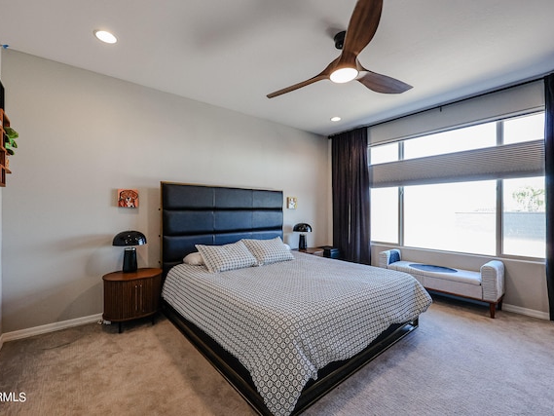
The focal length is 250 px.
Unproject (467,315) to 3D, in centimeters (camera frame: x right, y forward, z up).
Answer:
(241, 330, -136)

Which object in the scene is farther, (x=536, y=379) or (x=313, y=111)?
(x=313, y=111)

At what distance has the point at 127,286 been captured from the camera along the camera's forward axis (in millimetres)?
2607

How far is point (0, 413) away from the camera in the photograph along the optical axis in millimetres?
1558

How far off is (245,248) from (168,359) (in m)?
1.45

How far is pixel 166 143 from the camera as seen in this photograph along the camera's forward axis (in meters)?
3.37

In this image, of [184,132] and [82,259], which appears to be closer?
[82,259]

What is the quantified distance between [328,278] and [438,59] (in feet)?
8.42

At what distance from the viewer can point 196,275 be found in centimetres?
266

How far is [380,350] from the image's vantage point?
236 centimetres

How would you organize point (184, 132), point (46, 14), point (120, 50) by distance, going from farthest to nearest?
point (184, 132) > point (120, 50) > point (46, 14)

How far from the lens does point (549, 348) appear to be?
2.53 m

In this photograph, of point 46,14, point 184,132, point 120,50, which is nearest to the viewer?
point 46,14

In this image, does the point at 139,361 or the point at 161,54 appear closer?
the point at 139,361

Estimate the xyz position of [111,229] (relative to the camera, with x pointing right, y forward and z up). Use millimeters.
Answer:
(-1991, 2951, -257)

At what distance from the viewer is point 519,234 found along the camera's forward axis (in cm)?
344

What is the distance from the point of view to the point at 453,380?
203 centimetres

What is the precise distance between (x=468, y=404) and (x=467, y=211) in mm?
2899

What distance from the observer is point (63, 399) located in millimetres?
1688

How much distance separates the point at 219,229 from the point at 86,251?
157cm

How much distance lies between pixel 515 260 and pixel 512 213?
0.61 meters

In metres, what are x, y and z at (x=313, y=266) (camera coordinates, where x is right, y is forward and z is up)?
(0.44, 3.11, -0.71)

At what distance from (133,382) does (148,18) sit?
9.57 feet
